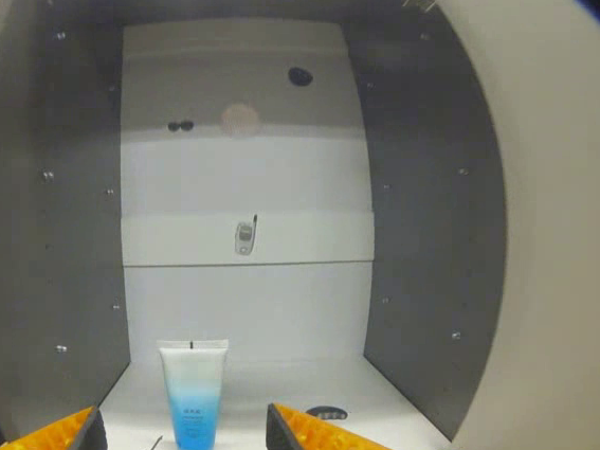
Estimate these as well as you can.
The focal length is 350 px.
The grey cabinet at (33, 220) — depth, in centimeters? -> 19.3 cm.
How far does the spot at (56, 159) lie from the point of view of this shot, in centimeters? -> 23.2 cm.
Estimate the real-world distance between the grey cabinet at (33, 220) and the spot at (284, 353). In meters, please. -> 0.379 m.
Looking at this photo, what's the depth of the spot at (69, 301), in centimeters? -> 24.2 cm.
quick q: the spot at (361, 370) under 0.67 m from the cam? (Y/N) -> Y.
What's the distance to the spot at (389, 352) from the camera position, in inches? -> 16.0 in.
